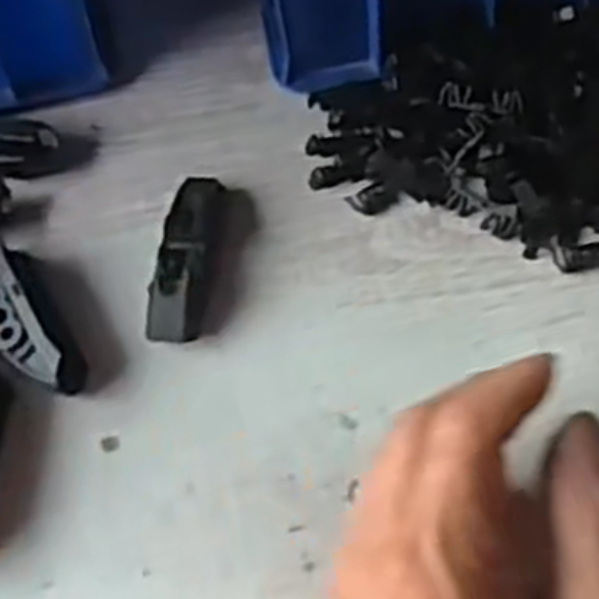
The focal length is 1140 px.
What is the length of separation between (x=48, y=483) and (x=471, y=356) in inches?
6.02

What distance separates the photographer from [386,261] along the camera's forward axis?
0.448 meters

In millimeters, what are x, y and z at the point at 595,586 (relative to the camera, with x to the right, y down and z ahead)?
(78, 75, 303)

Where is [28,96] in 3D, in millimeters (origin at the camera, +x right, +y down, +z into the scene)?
(-112, -86, 492)

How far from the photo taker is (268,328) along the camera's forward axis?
43.7 centimetres

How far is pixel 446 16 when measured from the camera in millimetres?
466

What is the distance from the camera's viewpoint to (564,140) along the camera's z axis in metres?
0.438

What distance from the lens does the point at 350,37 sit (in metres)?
0.477

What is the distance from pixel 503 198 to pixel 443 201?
25mm

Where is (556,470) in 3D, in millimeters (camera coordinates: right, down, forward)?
(73, 48, 324)

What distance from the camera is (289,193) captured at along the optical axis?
46.6 cm

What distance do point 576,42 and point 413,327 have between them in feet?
0.461

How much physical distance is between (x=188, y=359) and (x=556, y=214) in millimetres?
149

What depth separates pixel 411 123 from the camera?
1.531ft

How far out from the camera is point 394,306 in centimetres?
43.7

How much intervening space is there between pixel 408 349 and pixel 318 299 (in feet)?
0.135

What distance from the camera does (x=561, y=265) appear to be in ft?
1.434
